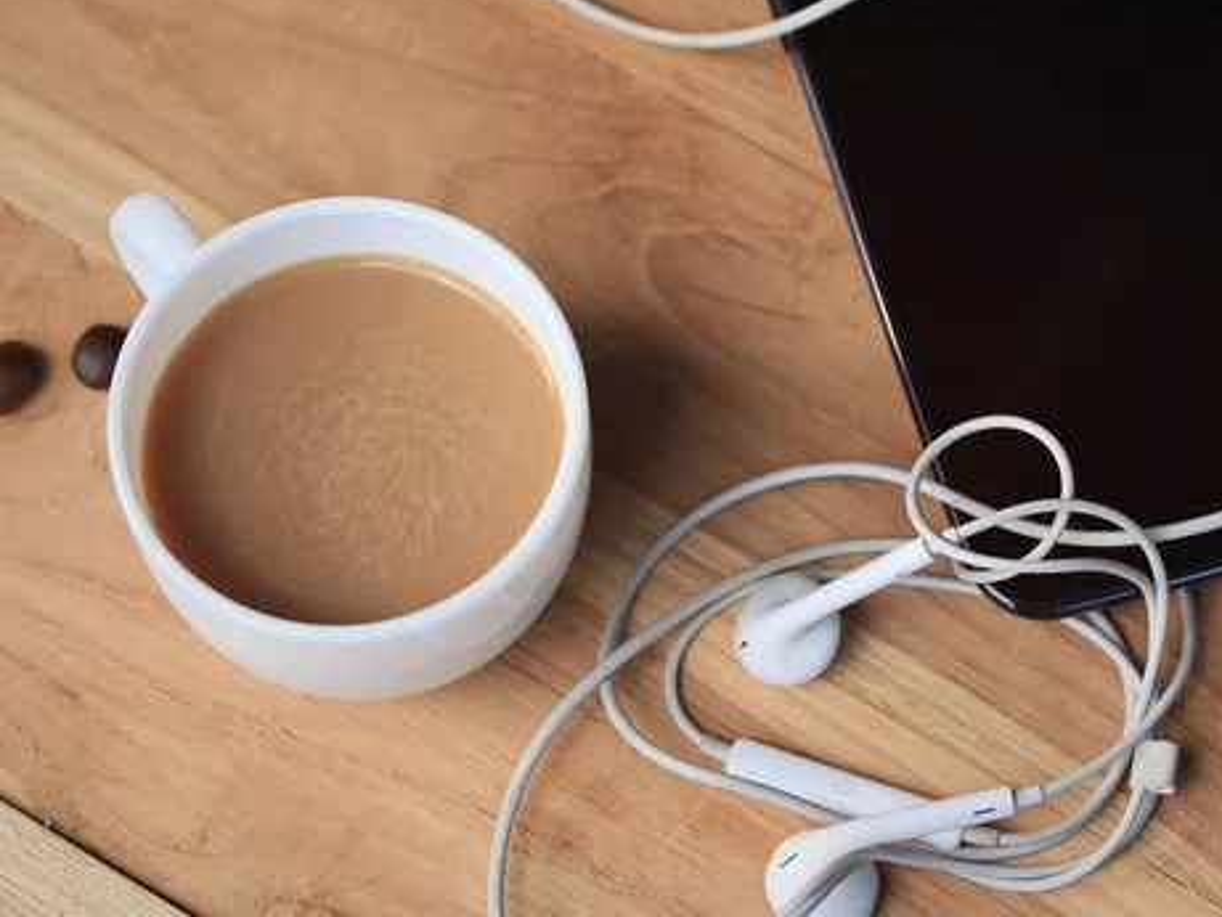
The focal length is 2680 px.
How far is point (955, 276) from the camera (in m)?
0.474
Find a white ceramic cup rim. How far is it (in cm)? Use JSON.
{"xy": [504, 563], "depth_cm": 41.0}
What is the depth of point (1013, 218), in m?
0.478
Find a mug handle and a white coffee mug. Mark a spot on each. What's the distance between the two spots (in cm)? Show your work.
Mug handle: pixel (152, 239), depth ≈ 42.6 cm
White coffee mug: pixel (266, 253), depth ≈ 42.7 cm
Offset in the image plane ≈ 1.8 cm
Depth offset = 42.7 − 42.6 = 0.1 cm
Straight-line distance = √(offset in the image plane² + depth offset²) = √(1.8² + 0.1²) = 1.8 cm
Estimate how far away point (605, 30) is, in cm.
48.9
